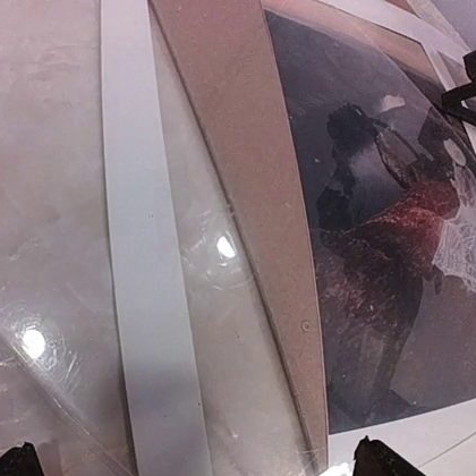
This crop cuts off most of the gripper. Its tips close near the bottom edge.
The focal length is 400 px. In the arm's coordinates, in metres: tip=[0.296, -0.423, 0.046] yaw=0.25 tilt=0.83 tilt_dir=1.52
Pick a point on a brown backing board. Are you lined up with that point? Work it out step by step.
Brown backing board: at (218, 40)
Spot straight below the gripper: (162, 455)
Gap right in the picture ≈ 0.027 m
Gap up in the picture ≈ 0.198 m
Picture right, in the arm's axes = (cos(yaw), sin(yaw)) = (cos(0.25), sin(0.25)) = (0.969, 0.247)
Picture up, in the arm's axes = (-sin(yaw), cos(yaw)) = (-0.247, 0.969)
Move = gap right · picture right + gap up · picture up = 0.027 · (0.969, 0.247) + 0.198 · (-0.247, 0.969) = (-0.023, 0.199) m
Goal = tip + move = (0.296, -0.423) + (-0.023, 0.199) = (0.273, -0.224) m
Distance to move = √((-0.023)² + 0.199²) = 0.200 m
Lined up (within 0.02 m)? 0.200 ≥ 0.02, so no
